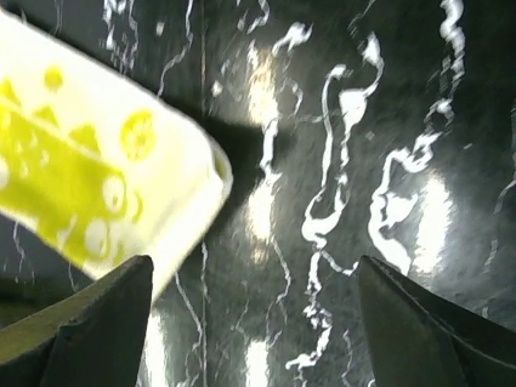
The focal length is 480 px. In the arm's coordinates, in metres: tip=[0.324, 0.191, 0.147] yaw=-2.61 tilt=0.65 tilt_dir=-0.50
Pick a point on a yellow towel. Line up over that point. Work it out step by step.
Yellow towel: pixel (50, 138)
Where the gripper would land: (342, 168)
Gap right in the image ≈ -0.195 m
Gap up in the image ≈ 0.007 m
Image right, in the arm's axes = (cos(yaw), sin(yaw)) = (cos(-2.61), sin(-2.61)) = (-0.862, -0.507)
Image up, in the arm's axes = (-sin(yaw), cos(yaw)) = (0.507, -0.862)
Move = gap right · image right + gap up · image up = -0.195 · (-0.862, -0.507) + 0.007 · (0.507, -0.862) = (0.172, 0.093) m
New position = tip + move = (0.324, 0.191) + (0.172, 0.093) = (0.496, 0.284) m
Length of the move = √(0.172² + 0.093²) = 0.196 m
Already lined up (within 0.02 m)? 0.196 ≥ 0.02, so no
